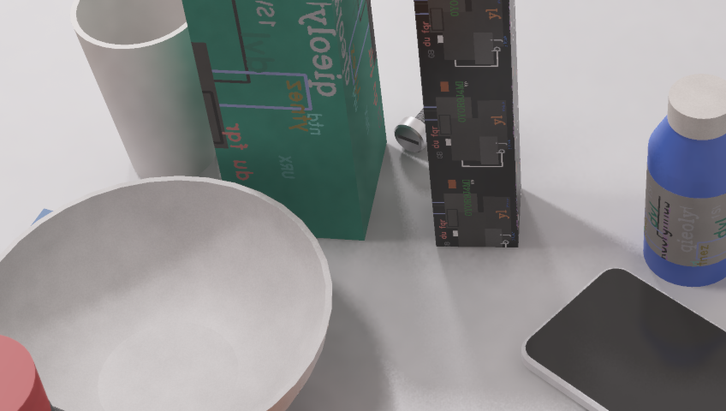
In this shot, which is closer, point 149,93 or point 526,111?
point 149,93

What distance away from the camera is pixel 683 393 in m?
0.72

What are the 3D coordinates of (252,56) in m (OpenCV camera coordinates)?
(-0.051, -0.068, 0.737)

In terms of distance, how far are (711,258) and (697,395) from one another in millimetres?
74

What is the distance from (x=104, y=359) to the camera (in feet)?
2.54

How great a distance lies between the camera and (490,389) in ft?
2.44

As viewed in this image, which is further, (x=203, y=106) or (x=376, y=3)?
(x=376, y=3)

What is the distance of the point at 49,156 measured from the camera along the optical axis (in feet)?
2.90

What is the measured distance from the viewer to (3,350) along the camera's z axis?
37.8 centimetres

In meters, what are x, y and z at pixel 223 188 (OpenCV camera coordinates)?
(-0.068, -0.008, 0.778)

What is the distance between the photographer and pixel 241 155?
0.79 m

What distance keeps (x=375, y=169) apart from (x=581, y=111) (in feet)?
0.40

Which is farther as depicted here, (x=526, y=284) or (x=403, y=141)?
(x=403, y=141)

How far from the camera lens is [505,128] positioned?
0.74 metres

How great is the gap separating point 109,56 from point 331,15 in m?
0.14

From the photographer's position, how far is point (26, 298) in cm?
76.9

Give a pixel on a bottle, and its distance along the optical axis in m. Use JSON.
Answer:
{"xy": [688, 185], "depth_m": 0.728}

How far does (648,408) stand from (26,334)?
0.29 meters
